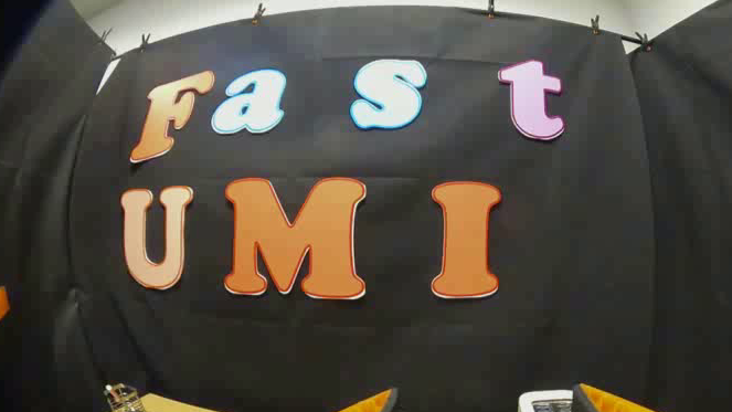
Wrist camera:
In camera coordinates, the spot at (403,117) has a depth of 0.869 m.
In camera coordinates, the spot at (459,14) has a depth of 0.949 m.
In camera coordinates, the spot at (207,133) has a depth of 0.930 m.
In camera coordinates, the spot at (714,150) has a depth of 0.518 m.
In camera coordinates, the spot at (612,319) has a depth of 0.677 m.
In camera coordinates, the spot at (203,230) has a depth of 0.862 m.
